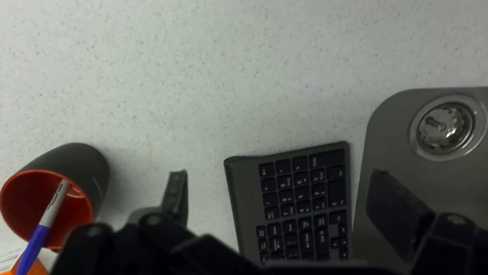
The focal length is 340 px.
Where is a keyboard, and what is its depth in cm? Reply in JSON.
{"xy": [288, 186], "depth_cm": 38.2}
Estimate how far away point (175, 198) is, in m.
0.132
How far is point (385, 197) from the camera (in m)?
0.145
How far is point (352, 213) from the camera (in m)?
0.411
